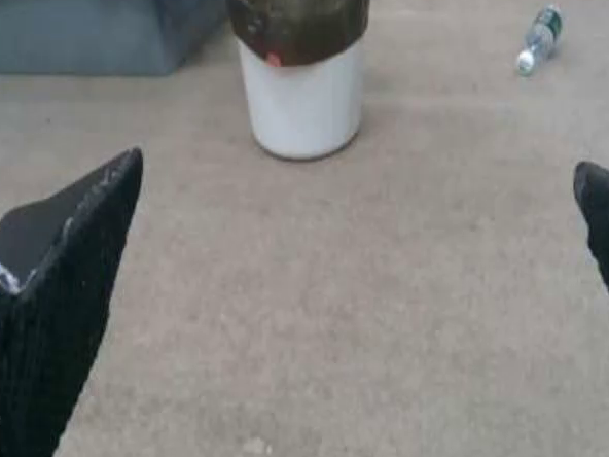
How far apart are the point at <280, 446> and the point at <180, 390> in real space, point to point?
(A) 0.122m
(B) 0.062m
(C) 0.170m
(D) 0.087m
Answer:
(A)
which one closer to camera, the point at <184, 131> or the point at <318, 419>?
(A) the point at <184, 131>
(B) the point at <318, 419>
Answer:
(B)
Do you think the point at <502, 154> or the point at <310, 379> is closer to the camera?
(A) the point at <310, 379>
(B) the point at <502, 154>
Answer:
(A)
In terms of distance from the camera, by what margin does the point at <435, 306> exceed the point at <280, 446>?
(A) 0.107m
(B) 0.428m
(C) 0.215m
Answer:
(A)
